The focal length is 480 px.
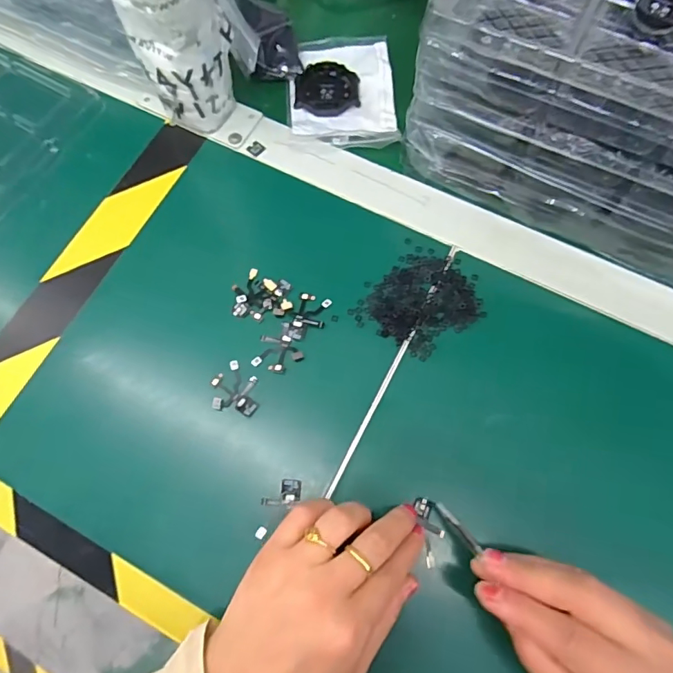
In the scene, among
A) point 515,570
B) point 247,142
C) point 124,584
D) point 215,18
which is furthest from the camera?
point 247,142

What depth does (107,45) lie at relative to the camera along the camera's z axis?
14.48 inches

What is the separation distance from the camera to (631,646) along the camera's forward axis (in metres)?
0.204

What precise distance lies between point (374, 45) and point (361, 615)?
1.427 ft

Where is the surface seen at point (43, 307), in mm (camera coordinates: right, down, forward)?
(-207, -20, 341)

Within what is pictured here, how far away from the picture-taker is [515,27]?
0.933 ft

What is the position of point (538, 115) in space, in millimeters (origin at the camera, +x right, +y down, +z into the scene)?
(124, -136, 295)

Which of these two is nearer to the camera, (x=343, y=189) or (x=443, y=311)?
(x=443, y=311)

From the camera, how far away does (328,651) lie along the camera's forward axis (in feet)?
0.720

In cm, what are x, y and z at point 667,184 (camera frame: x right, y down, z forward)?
(20.4, -9.4, 29.8)

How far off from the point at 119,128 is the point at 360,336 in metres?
0.269

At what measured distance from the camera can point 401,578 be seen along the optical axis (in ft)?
0.847

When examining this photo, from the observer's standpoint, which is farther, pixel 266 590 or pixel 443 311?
pixel 443 311

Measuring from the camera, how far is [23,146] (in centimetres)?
38.0

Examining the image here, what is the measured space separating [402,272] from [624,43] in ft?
0.610

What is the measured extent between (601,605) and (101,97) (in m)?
0.478

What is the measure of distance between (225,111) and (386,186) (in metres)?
0.144

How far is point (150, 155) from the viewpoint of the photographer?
387mm

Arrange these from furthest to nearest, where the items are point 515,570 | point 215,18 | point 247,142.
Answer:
point 247,142 → point 215,18 → point 515,570

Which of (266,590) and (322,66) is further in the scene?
(322,66)

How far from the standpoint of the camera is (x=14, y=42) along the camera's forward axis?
1.381 ft

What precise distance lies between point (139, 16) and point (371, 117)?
0.596 ft

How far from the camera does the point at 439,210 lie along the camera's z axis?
0.358 metres
